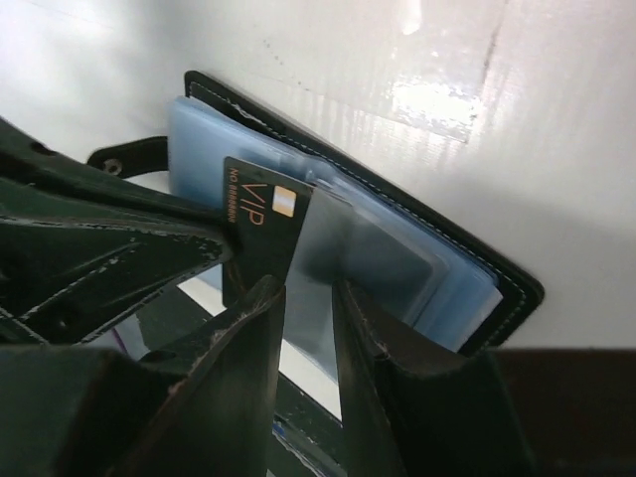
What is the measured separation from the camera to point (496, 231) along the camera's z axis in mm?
112

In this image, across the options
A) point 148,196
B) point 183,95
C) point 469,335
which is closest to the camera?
point 469,335

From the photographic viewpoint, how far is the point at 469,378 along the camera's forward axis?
3.3 cm

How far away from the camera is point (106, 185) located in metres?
0.15

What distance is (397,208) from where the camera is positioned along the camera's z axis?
0.414 ft

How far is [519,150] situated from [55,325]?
17.4 cm

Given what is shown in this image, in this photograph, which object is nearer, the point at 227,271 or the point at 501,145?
the point at 501,145

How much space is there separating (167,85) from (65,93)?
0.461 feet

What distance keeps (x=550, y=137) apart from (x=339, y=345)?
89 millimetres

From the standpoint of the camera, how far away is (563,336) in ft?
0.36

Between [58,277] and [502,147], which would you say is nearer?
[502,147]

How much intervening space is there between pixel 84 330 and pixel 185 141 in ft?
0.29

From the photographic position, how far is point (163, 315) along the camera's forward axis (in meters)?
0.33

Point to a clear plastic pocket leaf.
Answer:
(323,254)

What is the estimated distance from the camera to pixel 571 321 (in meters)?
0.11

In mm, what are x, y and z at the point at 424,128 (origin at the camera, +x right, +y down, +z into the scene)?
(32, -31, 113)

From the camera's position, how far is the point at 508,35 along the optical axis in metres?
0.09

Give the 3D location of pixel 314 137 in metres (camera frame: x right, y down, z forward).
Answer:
(0.000, -0.035, 0.141)
